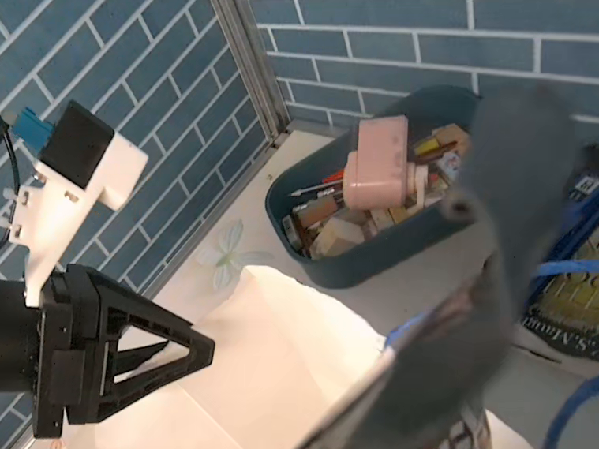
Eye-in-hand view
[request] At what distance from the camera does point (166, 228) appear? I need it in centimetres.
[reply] 79.3cm
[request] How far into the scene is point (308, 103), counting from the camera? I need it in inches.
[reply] 33.6in
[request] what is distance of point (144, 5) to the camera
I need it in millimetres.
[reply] 674mm
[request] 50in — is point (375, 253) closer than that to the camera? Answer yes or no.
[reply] yes
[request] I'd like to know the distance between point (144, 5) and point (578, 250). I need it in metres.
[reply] 0.524m
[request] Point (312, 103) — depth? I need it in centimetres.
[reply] 84.8cm
